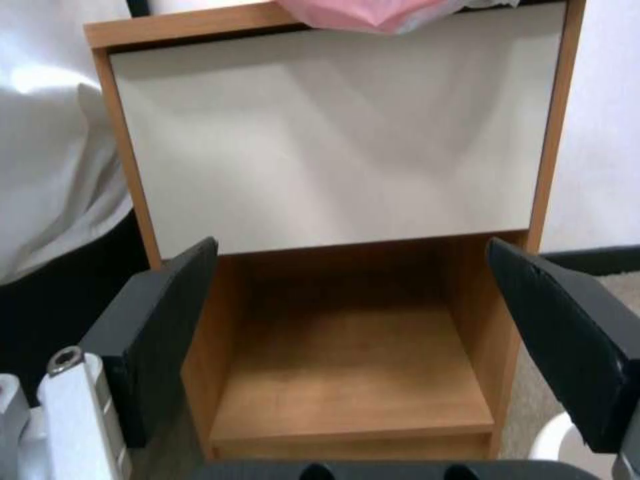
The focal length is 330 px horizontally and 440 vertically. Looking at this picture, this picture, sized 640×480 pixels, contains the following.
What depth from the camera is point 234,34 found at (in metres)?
0.243

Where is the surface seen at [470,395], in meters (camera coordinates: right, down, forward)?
(0.200, 0.157, 0.434)

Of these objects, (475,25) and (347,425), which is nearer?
(475,25)

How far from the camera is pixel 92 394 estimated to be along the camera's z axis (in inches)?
2.48

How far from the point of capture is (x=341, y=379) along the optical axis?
0.478 metres

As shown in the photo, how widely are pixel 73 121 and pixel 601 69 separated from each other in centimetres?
76.5

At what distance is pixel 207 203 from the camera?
0.295 m

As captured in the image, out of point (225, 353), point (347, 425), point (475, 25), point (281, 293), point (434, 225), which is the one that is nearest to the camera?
point (475, 25)

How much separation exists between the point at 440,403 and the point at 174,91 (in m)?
0.413

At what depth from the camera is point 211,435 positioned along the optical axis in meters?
0.441

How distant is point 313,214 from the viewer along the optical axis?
0.975ft

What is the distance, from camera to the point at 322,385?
1.556 ft

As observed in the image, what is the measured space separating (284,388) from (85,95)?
14.29 inches

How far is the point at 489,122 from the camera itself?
26.4 centimetres

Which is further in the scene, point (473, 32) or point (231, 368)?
point (231, 368)

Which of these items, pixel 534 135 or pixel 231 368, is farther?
pixel 231 368

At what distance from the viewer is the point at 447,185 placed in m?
0.285

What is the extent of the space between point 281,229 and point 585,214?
2.159 ft

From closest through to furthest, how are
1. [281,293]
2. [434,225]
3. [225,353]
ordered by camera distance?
[434,225] → [225,353] → [281,293]

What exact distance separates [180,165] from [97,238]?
132 millimetres

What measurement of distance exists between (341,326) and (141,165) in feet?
1.202

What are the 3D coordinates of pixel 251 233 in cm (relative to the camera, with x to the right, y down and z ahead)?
(-6.5, -0.4, 30.7)

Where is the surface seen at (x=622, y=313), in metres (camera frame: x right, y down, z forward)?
(0.074, 0.014, 0.079)
